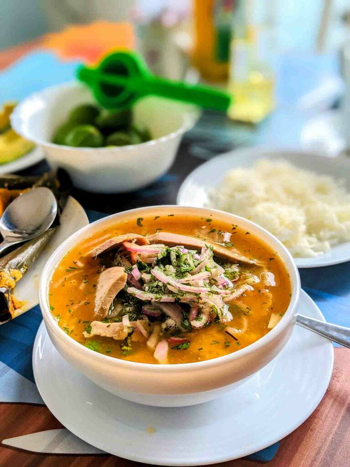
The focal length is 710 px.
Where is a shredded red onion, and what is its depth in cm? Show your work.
Pixel: (176, 283)
Endpoints: (151, 272), (207, 293)
Size in the image = √((207 - 151)² + (293 - 272)²) = 60 px
Real size ≈ 3.6 cm
Distance from the camera = focal length · real size / size in the image = 710 · 3.6 / 60 = 42.6 cm
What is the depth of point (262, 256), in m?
0.477
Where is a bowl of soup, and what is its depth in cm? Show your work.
Pixel: (170, 303)
Endpoints: (41, 307), (297, 297)
Size in the image = √((297 - 41)² + (307 - 297)²) = 256 px
Real size ≈ 15.6 cm
Distance from the camera = focal length · real size / size in the image = 710 · 15.6 / 256 = 43.3 cm
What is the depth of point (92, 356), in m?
0.396
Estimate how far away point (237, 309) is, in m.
0.438
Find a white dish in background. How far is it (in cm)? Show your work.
Pixel: (104, 159)
Endpoints: (12, 125), (176, 149)
Size in the image = √((176 - 12)² + (149 - 125)²) = 166 px
Real size ≈ 15.3 cm
Distance from the camera = focal length · real size / size in the image = 710 · 15.3 / 166 = 65.4 cm
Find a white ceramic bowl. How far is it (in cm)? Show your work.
Pixel: (179, 374)
Endpoints: (50, 336), (291, 333)
Size in the image = √((291 - 50)² + (336 - 333)²) = 241 px
Real size ≈ 13.4 cm
Distance from the camera = focal length · real size / size in the image = 710 · 13.4 / 241 = 39.5 cm
